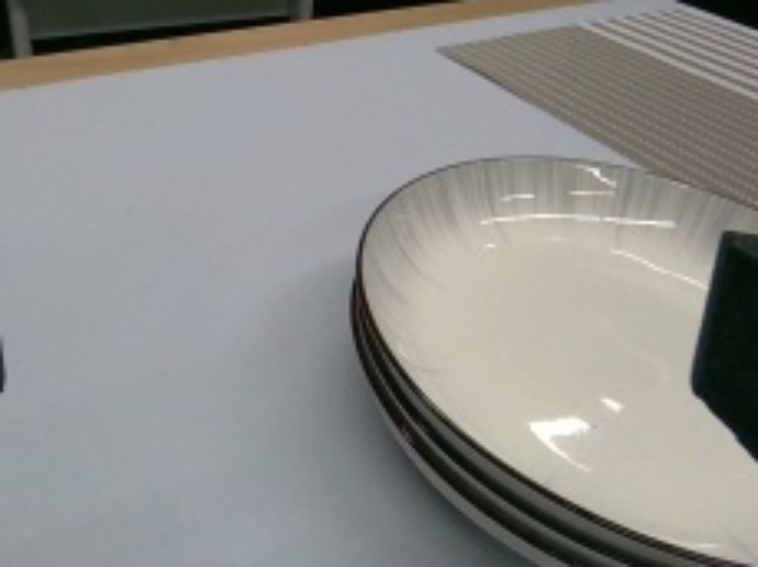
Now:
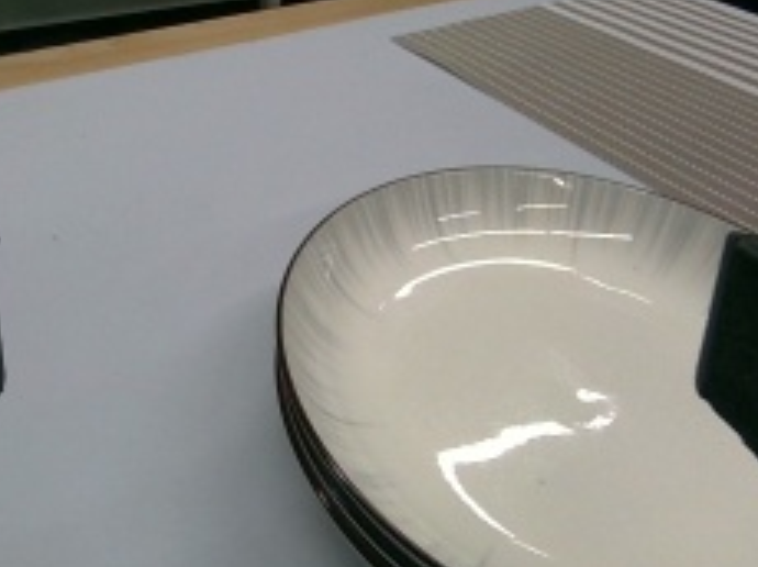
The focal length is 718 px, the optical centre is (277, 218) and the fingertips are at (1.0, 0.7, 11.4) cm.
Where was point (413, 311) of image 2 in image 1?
[474, 281]
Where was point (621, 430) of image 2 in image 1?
[671, 390]
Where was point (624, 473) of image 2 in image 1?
[675, 425]
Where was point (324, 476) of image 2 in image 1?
[410, 413]
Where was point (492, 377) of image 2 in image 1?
[550, 340]
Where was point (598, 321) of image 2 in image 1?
[645, 298]
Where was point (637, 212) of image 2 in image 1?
[679, 202]
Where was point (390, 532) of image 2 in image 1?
[473, 448]
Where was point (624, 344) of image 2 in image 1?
[670, 318]
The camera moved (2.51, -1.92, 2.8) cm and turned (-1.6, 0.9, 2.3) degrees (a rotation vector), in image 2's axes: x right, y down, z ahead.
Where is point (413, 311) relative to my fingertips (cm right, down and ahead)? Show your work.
Match in image 1: (474, 281)
Lens distortion: small
With the camera's turn undone = (474, 281) rotated by (1.6, -0.9, -2.3) degrees = (464, 253)
Disparity in y = 253 - 311 = -58 px
Pixels from centre = 253 - 218 = 35 px
Depth = (focal length × move down - pixels from centre × move ahead) / disparity = (718 × (-1.92) - 35 × 2.8) / (-58) = (-1378.56 - 98) / (-58) = -1476.56 / (-58) = 25.5 cm
Right of the camera = (x - centre x) × depth / focal length = (413 - 277) × 25.5 / 718 = 4.8 cm
Down from the camera = (y - centre y) × depth / focal length = (311 - 218) × 25.5 / 718 = 3.3 cm
Offset = (right, down, depth) - fingertips = (4.8, 3.3, 25.5) - (1.0, 0.7, 11.4) = (3.8, 2.6, 14.1) cm
Would closing now pinch that exact spot? no
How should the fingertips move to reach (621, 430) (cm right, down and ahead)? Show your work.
Match in image 1: (671, 390)
Lens distortion: small
With the camera's turn undone = (671, 390) rotated by (1.6, -0.9, -2.3) degrees = (660, 352)
Disparity in y = 352 - 430 = -78 px
Pixels from centre = 352 - 218 = 134 px
Depth = (focal length × move down - pixels from centre × move ahead) / disparity = (718 × (-1.92) - 134 × 2.8) / (-78) = (-1378.56 - 375.2) / (-78) = -1753.76 / (-78) = 22.5 cm
Right of the camera = (x - centre x) × depth / focal length = (621 - 277) × 22.5 / 718 = 10.8 cm
Down from the camera = (y - centre y) × depth / focal length = (430 - 218) × 22.5 / 718 = 6.6 cm
Offset = (right, down, depth) - fingertips = (10.8, 6.6, 22.5) - (1.0, 0.7, 11.4) = (9.8, 5.9, 11.1) cm
Would closing now pinch that exact spot? no
